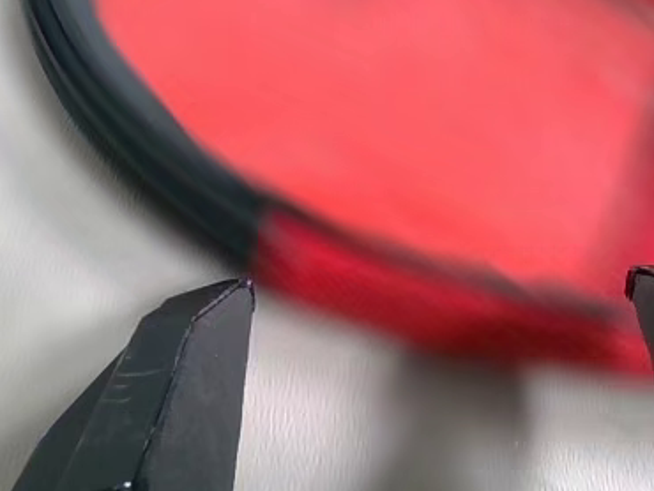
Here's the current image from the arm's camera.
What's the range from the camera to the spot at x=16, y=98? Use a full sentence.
Relative to the camera, the spot at x=16, y=98 sits at a depth of 13.0 centimeters.
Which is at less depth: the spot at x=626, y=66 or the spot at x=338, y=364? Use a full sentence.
Of the spot at x=626, y=66 and the spot at x=338, y=364, nearest the camera position is the spot at x=338, y=364.
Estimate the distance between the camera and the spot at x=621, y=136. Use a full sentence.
The range from the camera to the spot at x=621, y=136 is 14.2 centimeters.
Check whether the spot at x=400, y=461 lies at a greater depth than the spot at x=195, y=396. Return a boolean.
True
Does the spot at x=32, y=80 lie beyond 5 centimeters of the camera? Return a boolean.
True
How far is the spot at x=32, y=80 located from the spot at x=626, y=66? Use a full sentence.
As the crow flies, the spot at x=32, y=80 to the spot at x=626, y=66 is 12.7 centimeters.
